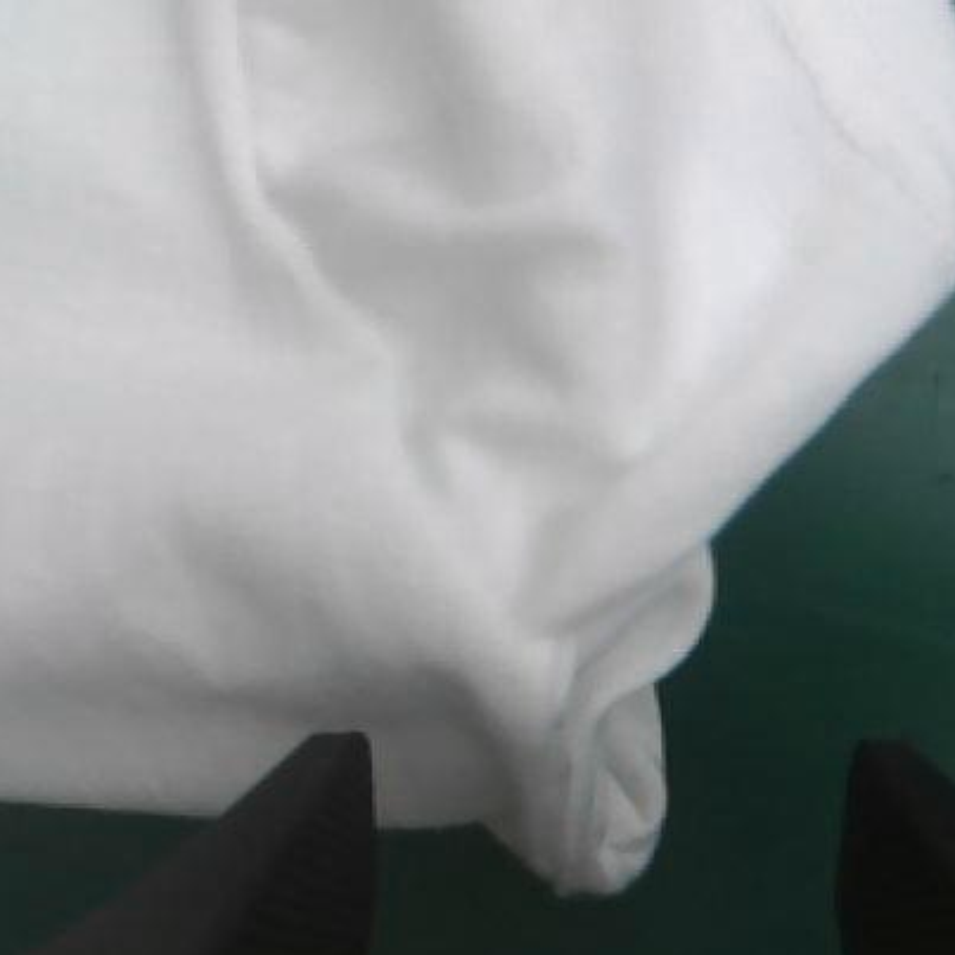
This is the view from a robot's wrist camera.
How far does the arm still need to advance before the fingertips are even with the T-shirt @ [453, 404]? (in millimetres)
16 millimetres
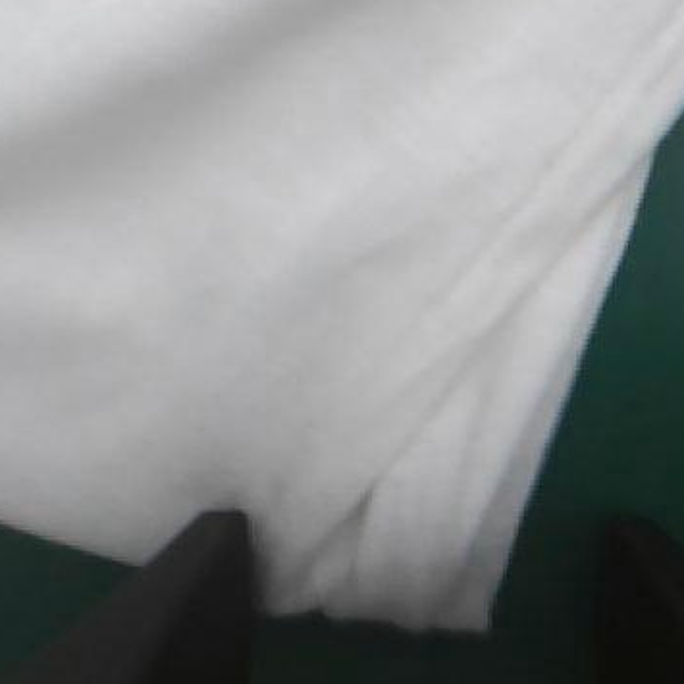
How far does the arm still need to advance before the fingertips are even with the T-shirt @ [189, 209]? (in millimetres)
8 millimetres
